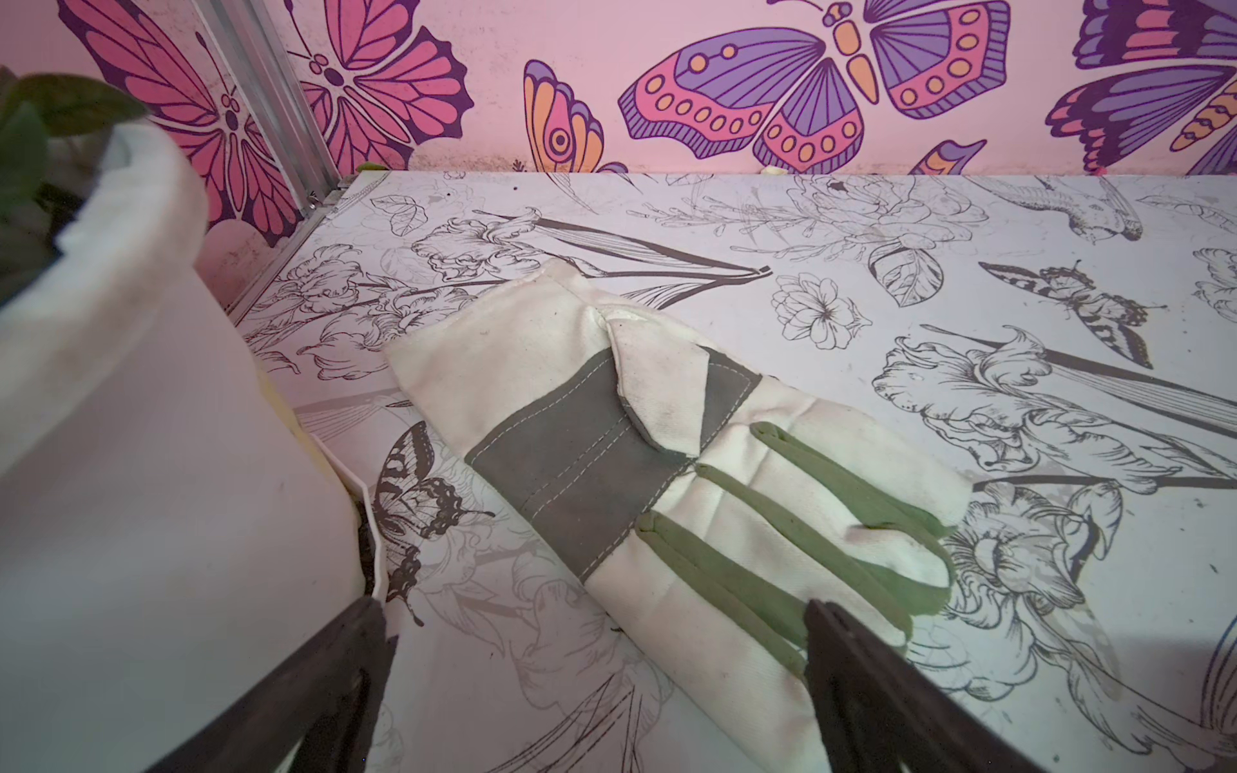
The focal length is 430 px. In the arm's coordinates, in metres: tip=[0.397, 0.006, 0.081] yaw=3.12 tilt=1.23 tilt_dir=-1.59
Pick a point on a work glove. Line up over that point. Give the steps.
Work glove: pixel (603, 414)
Spot straight below the gripper: (604, 694)
Gap right in the image ~ 0.000 m
Gap up in the image ~ 0.108 m
Image right, in the arm's axes = (cos(yaw), sin(yaw)) = (cos(3.12), sin(3.12)) = (-1.000, 0.022)
Image up, in the arm's axes = (-sin(yaw), cos(yaw)) = (-0.022, -1.000)
Move = gap right * image right + gap up * image up = 0.000 * (-1.000, 0.022) + 0.108 * (-0.022, -1.000) = (-0.002, -0.108) m
Target = tip + move = (0.397, 0.006) + (-0.002, -0.108) = (0.395, -0.102) m
Distance to move = sqrt((-0.002)**2 + (-0.108)**2) = 0.108 m
Lined up before moving (within 0.02 m)? 0.108 >= 0.02, so no
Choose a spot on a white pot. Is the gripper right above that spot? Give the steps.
White pot: pixel (134, 469)
Spot straight below the gripper: (604, 694)
Gap right in the image ~ -0.084 m
Gap up in the image ~ 0.014 m
Image right, in the arm's axes = (cos(yaw), sin(yaw)) = (cos(3.12), sin(3.12)) = (-1.000, 0.022)
Image up, in the arm's axes = (-sin(yaw), cos(yaw)) = (-0.022, -1.000)
Move = gap right * image right + gap up * image up = -0.084 * (-1.000, 0.022) + 0.014 * (-0.022, -1.000) = (0.084, -0.016) m
Target = tip + move = (0.397, 0.006) + (0.084, -0.016) = (0.481, -0.010) m
Distance to move = sqrt(0.084**2 + (-0.016)**2) = 0.086 m
Lined up (within 0.02 m)? 0.086 >= 0.02, so no
